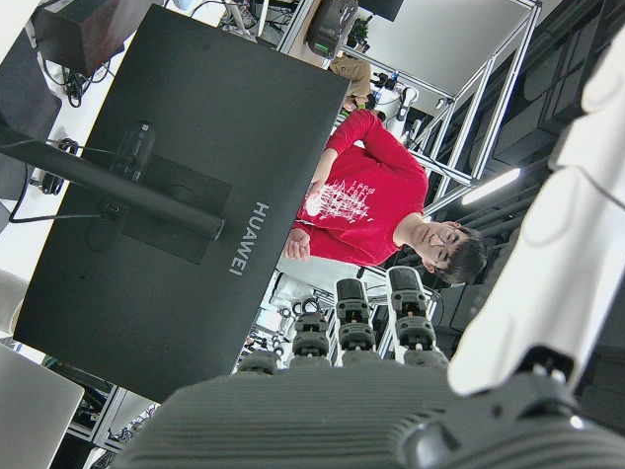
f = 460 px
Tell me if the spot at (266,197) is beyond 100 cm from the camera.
no
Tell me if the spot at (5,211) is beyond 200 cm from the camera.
no
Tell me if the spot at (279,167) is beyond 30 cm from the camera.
yes
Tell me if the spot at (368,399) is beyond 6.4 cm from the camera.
yes
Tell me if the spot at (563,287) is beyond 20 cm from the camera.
no
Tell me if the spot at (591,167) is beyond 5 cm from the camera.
yes
